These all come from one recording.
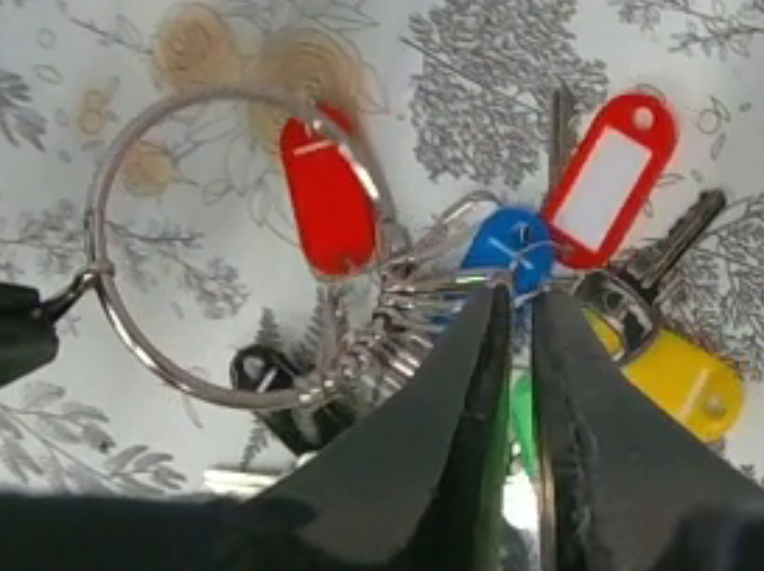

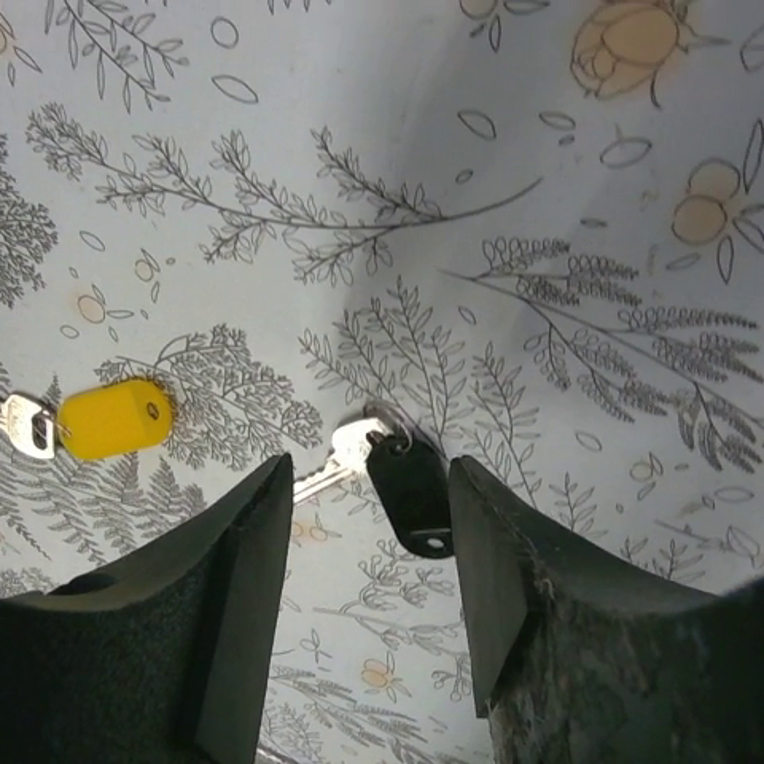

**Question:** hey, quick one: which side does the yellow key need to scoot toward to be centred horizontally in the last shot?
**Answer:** right

